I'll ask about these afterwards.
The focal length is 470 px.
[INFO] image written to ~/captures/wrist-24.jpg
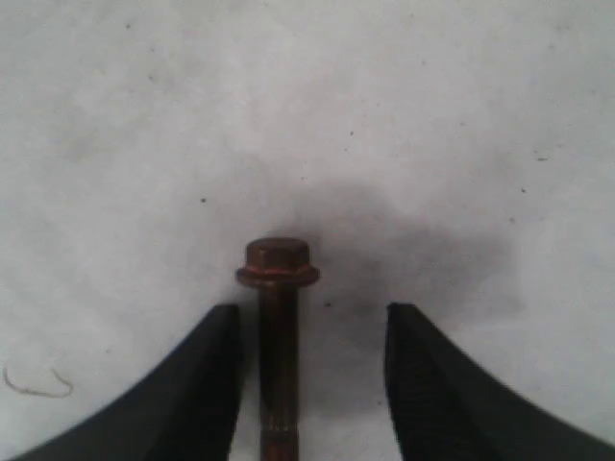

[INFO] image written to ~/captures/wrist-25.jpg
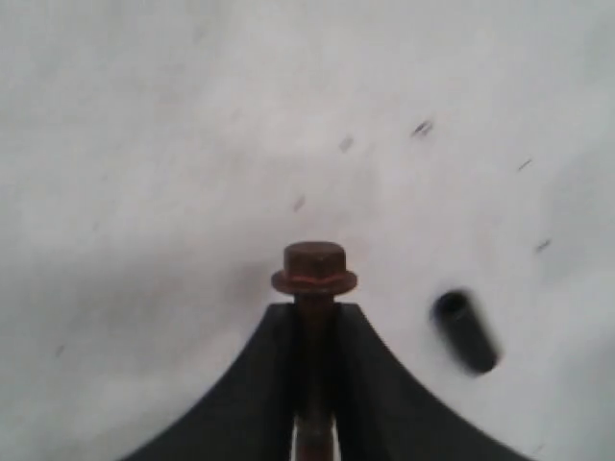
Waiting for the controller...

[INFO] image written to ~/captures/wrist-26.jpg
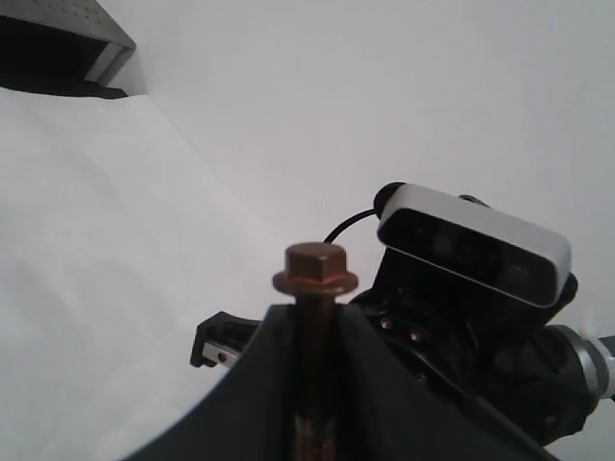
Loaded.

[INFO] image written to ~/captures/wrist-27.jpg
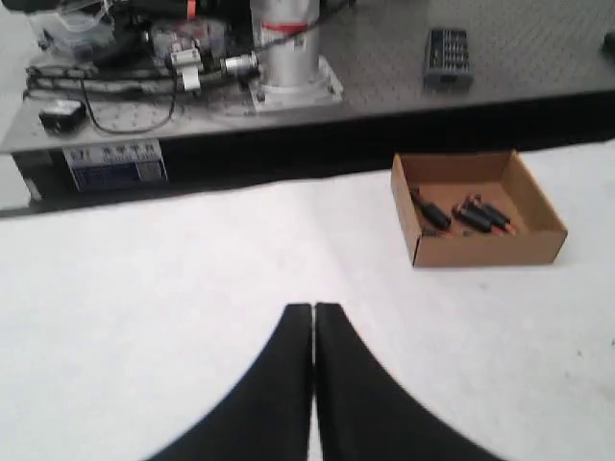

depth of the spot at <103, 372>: 376 millimeters.
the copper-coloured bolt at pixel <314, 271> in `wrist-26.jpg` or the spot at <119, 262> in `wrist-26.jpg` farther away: The spot at <119, 262> in `wrist-26.jpg`.
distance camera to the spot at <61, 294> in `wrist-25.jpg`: 121 millimeters.
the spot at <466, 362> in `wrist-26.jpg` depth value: 192 millimeters.
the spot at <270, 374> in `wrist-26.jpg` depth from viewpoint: 83 millimeters.
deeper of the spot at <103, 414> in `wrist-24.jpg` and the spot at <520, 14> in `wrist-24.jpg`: The spot at <520, 14> in `wrist-24.jpg`.
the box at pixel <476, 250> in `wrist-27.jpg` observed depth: 441 millimeters.
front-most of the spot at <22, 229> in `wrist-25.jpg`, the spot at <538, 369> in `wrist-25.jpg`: The spot at <22, 229> in `wrist-25.jpg`.
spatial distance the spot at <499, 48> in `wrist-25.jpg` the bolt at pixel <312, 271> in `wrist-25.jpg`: 146 millimeters.
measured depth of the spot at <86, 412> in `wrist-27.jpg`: 352 millimeters.
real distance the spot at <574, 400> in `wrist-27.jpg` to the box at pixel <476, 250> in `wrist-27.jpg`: 141 millimeters.
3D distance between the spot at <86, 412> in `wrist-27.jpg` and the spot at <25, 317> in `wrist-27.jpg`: 116 millimeters.
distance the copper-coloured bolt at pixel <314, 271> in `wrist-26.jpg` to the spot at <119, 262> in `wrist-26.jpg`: 391 millimeters.
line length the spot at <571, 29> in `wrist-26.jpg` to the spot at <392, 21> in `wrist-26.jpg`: 220 millimeters.
